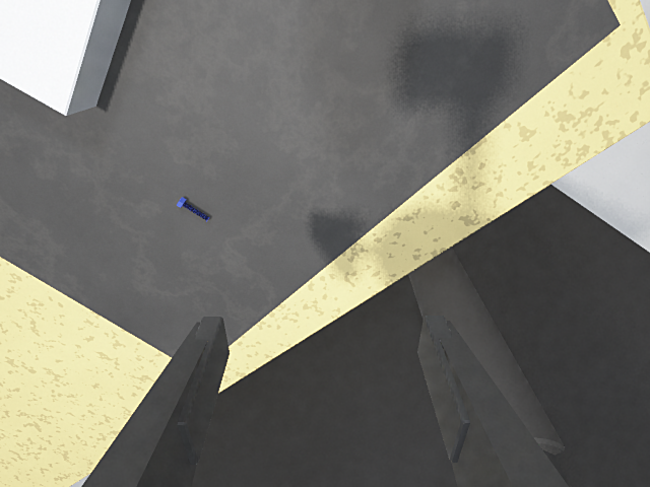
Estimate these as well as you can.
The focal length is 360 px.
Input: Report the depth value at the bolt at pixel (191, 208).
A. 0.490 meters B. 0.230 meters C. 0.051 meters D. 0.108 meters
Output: B
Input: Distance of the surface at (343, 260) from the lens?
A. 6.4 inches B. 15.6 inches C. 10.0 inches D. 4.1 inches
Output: C
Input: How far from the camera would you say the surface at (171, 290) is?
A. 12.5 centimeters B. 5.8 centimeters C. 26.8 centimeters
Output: C
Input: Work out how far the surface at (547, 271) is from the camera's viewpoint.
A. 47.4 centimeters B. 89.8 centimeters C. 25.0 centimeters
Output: A
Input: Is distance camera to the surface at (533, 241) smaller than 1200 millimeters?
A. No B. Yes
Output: B
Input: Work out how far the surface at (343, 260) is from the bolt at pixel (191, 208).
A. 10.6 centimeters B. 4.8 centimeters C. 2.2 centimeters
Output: A
